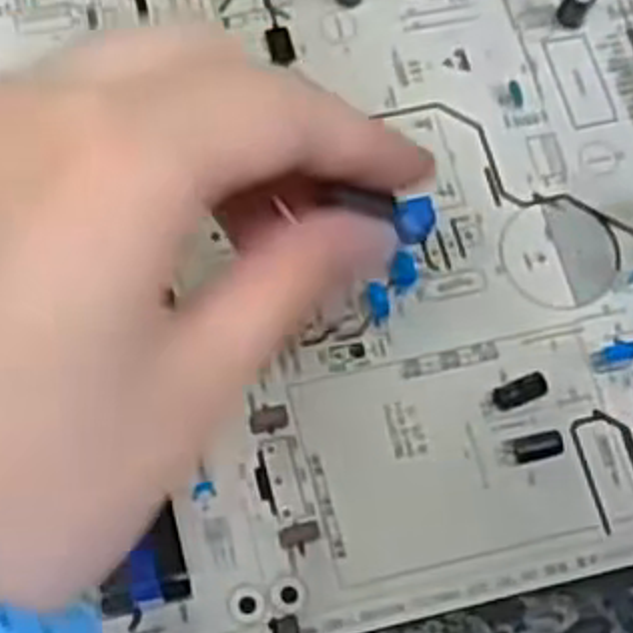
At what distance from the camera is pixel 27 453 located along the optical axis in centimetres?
15.7

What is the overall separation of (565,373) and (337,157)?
0.12m

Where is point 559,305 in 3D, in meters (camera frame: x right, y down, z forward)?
(0.061, -0.003, 0.306)

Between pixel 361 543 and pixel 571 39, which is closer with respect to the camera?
pixel 361 543

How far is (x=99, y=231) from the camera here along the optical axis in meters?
0.16

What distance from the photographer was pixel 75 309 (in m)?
0.16

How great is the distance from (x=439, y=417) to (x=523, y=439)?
20 mm

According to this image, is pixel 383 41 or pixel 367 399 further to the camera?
pixel 383 41

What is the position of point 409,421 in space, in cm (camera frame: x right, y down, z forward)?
(2.2, 2.5, 29.1)

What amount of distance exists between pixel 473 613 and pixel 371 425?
4.9 centimetres

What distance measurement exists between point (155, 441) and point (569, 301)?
15.9 centimetres

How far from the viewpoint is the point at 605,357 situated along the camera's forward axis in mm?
301

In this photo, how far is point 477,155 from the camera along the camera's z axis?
1.043ft

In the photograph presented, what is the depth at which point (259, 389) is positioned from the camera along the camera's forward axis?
0.949ft

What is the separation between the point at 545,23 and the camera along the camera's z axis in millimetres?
333

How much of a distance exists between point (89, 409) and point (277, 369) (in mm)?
132

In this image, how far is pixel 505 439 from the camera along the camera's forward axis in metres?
0.29

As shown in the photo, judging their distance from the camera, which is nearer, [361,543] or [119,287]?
[119,287]

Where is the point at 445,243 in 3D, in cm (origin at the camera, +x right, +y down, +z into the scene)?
(3.3, -1.9, 30.8)

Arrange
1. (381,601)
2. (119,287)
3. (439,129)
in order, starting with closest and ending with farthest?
1. (119,287)
2. (381,601)
3. (439,129)

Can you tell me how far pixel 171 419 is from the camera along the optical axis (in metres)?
0.18

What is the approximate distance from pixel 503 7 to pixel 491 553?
150 mm

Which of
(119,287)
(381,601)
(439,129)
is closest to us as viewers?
(119,287)
